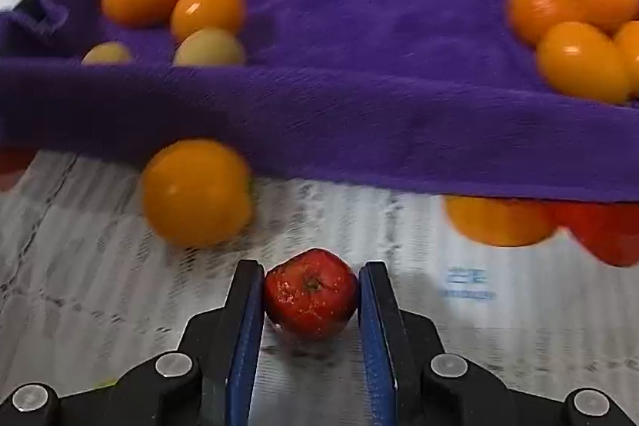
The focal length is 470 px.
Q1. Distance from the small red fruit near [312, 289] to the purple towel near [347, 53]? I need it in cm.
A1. About 11.9 centimetres

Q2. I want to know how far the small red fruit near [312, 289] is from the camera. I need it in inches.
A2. About 4.3 inches

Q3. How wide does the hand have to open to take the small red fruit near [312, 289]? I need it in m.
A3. About 0.023 metres

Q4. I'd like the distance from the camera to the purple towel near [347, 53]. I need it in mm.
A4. About 200 millimetres

